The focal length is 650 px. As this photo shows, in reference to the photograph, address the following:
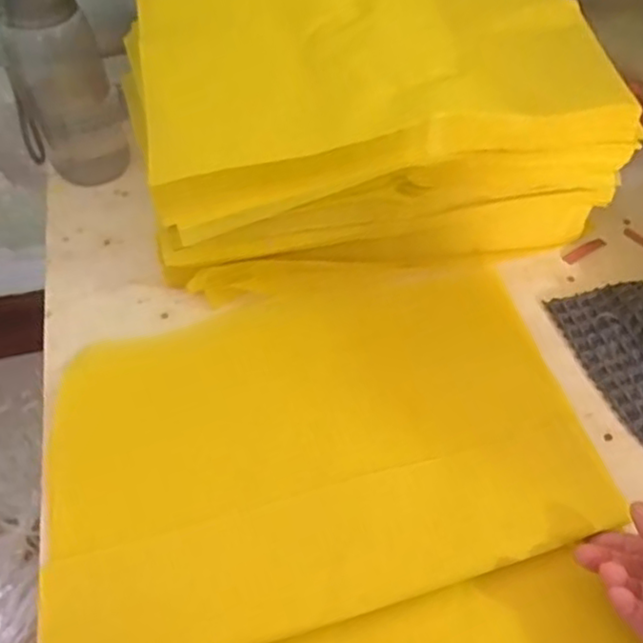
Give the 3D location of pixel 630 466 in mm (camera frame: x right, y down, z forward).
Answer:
(218, 102, 442)

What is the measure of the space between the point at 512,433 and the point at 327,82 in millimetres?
290

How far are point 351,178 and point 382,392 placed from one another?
15.5cm

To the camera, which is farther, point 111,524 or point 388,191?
point 388,191

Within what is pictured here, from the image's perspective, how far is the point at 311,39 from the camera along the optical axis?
53.3cm

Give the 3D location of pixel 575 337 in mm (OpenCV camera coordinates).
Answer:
(205, 13, 512)

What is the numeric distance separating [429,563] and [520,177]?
29.9 centimetres

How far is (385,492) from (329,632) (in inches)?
3.71

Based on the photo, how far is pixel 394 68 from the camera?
1.646ft

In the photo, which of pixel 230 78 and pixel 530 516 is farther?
pixel 230 78

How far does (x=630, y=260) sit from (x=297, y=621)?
42.0 centimetres

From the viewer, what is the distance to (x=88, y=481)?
17.27 inches

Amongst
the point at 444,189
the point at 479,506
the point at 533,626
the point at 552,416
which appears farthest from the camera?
the point at 444,189

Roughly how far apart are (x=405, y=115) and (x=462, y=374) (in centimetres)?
18.9

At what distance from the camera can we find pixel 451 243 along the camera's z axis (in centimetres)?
57.0

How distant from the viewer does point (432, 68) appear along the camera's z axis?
497 mm

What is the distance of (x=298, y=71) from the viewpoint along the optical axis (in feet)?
1.67

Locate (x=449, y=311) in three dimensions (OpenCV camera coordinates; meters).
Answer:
(0.103, -0.008, 0.518)

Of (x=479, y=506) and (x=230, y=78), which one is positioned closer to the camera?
(x=479, y=506)

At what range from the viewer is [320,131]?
457mm

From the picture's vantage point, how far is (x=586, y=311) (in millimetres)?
527

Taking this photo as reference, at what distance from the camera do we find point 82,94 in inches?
23.96

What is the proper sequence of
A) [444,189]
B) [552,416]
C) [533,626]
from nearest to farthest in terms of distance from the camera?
1. [533,626]
2. [552,416]
3. [444,189]
